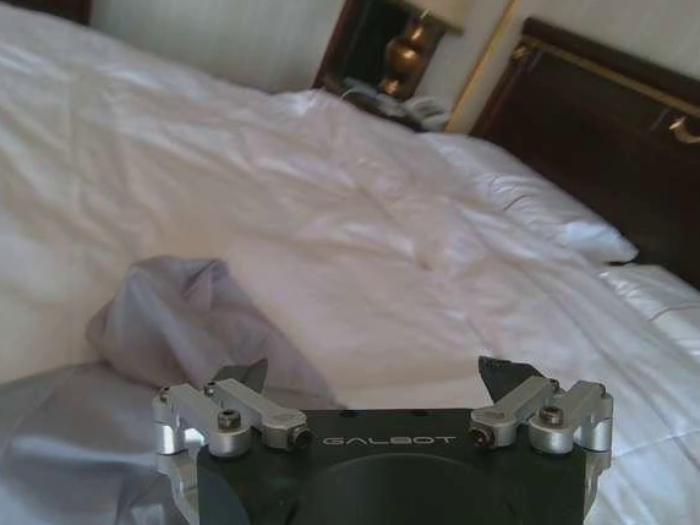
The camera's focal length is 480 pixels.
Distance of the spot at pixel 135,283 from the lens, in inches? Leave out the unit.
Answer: 18.6
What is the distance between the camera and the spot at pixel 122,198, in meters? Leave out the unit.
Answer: 0.713
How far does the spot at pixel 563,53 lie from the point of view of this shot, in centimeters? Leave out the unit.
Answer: 191.2
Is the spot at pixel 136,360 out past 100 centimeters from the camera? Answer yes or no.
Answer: No.
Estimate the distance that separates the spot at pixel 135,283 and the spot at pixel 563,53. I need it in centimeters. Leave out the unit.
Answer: 198.7
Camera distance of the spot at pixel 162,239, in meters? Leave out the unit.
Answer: 0.676
